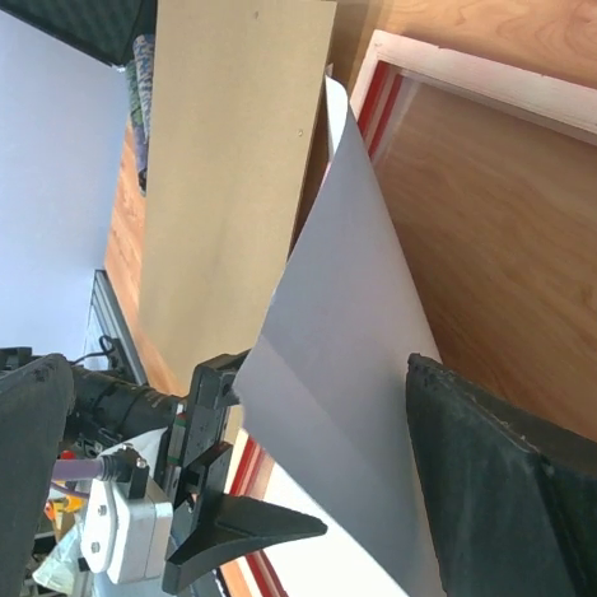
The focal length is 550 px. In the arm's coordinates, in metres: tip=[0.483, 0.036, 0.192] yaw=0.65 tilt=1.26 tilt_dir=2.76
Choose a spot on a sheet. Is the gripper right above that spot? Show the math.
Sheet: pixel (321, 378)
Where the gripper would land: (584, 355)
Gap right in the picture ≈ 0.029 m (measured parallel to the ground, though from here the point appears left of the landing spot)
Gap up in the picture ≈ -0.001 m
Picture right, in the arm's axes = (cos(yaw), sin(yaw)) = (cos(0.65), sin(0.65)) = (0.796, 0.605)
Picture up, in the arm's axes = (-sin(yaw), cos(yaw)) = (-0.605, 0.796)
Move = gap right × picture right + gap up × picture up = 0.029 × (0.796, 0.605) + (-0.001) × (-0.605, 0.796) = (0.024, 0.017) m
Goal = tip + move = (0.483, 0.036) + (0.024, 0.017) = (0.507, 0.053) m
Distance to move = √(0.024² + 0.017²) = 0.029 m
Lined up (within 0.02 m)? 0.029 ≥ 0.02, so no
